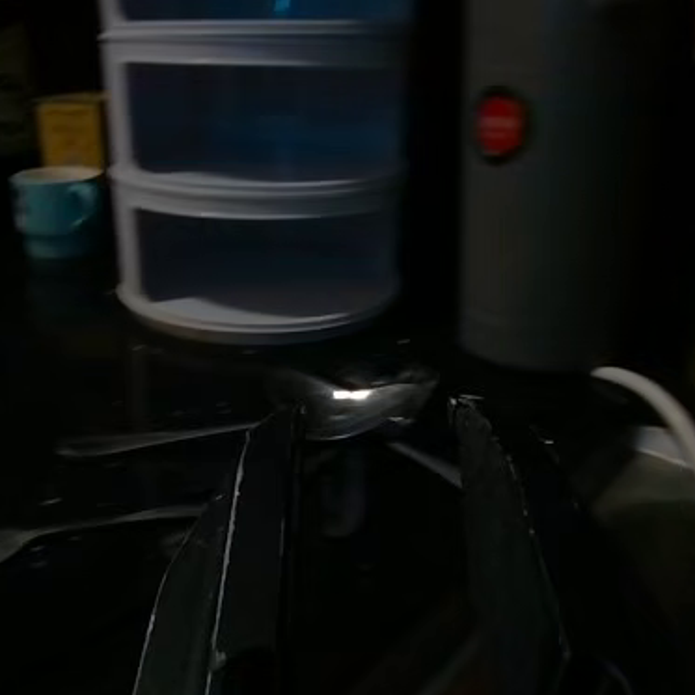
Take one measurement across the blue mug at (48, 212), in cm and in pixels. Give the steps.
Real span ≈ 8.3 cm
Edges: (15, 212), (99, 212)
Span in the image = 99 − 15 = 84 px
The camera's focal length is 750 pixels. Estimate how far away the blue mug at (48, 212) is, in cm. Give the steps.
Distance = focal length × real span / span in the image = 750 × 8.3 / 84 = 74.1 cm
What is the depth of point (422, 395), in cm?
41.4
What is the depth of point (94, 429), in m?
0.416
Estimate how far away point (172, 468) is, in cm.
38.0
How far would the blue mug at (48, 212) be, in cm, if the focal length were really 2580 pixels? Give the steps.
Distance = focal length × real span / span in the image = 2580 × 8.3 / 84 = 254.9 cm
